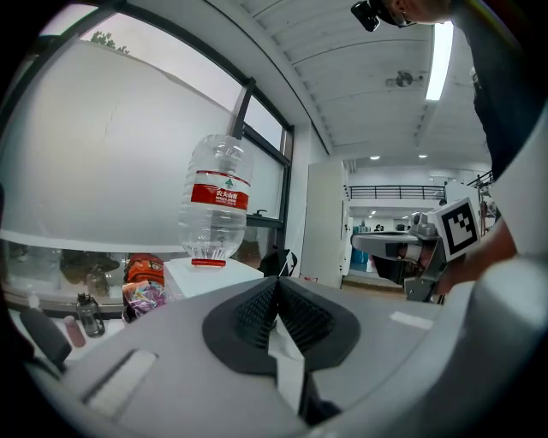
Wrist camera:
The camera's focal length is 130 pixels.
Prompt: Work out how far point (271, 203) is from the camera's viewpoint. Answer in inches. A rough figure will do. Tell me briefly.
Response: 58 inches or so.

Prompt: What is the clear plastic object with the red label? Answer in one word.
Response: Bottle

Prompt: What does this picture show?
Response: It shows a wide-angle gripper-camera view of a bright indoor space with large windows, a transparent red-labelled container, and a person partly visible on the right.

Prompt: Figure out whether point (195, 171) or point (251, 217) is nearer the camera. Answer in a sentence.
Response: Point (195, 171) sits closer.

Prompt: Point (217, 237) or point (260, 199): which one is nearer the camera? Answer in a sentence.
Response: Point (217, 237) is nearer.

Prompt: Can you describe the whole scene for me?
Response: A fisheye view looks past a pair of dark, ridged gripper fingers over a grey surface in a bright white room. A clear container with a red label is near a white surface by the large windows on the left, with colorful bags and other items below. On the right, part of a person is visible near a device bearing a black-and-white square marker, with a railing and more of the room behind.

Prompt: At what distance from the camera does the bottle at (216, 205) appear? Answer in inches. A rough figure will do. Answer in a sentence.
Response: I'd say 14 inches.

